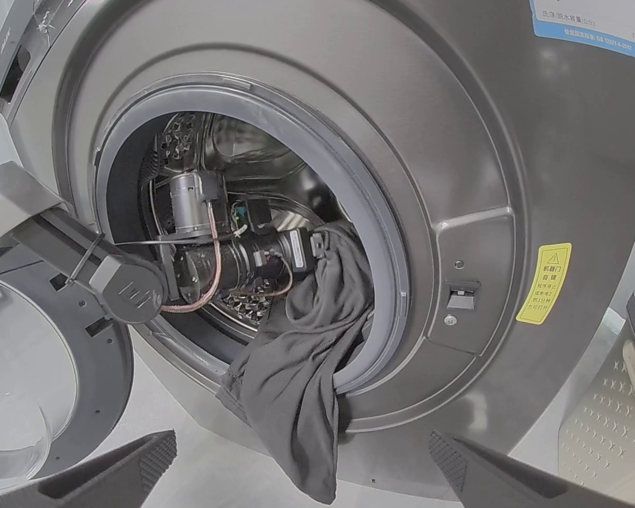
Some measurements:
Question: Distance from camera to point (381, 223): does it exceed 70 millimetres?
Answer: yep

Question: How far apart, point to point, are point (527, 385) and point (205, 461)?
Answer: That's roughly 645 millimetres.

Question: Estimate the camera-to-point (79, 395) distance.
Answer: Close to 266 millimetres.

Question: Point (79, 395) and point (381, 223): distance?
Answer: Estimated: 439 millimetres.

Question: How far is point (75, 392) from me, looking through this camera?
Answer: It's 263 millimetres away.

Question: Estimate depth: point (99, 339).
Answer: Depth: 281 millimetres.

